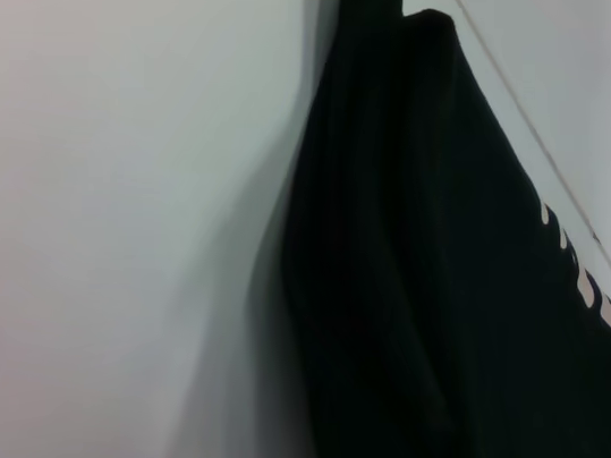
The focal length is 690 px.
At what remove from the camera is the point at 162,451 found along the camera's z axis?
0.554 ft

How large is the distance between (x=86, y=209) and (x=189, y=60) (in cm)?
5.9

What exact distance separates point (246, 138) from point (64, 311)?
0.084 meters

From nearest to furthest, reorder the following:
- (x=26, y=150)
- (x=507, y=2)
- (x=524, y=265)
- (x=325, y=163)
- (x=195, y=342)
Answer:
(x=26, y=150) → (x=195, y=342) → (x=325, y=163) → (x=524, y=265) → (x=507, y=2)

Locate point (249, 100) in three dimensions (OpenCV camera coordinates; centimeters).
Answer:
(-1.7, -4.0, 21.7)

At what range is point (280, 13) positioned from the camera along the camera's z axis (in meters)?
0.237

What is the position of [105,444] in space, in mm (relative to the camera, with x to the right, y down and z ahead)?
(-45, 49, 156)

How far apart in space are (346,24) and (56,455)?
177 millimetres

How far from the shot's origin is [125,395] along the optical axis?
0.162 meters

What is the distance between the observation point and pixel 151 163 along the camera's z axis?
0.179m

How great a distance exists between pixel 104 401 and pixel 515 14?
385 mm

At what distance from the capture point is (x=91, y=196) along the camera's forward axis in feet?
0.532

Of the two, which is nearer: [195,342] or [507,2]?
[195,342]

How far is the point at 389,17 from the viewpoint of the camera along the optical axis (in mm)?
267

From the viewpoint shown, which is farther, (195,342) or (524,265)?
(524,265)

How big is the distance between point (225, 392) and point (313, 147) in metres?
0.087

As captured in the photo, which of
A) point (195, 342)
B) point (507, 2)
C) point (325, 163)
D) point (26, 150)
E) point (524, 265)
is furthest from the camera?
point (507, 2)

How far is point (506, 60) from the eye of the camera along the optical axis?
1.395 ft

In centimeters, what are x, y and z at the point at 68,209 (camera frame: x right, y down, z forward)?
(-5.4, -0.5, 15.7)

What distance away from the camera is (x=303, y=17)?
0.816 ft

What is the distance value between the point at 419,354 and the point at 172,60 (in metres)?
0.109

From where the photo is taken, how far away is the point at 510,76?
1.404ft

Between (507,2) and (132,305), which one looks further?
(507,2)
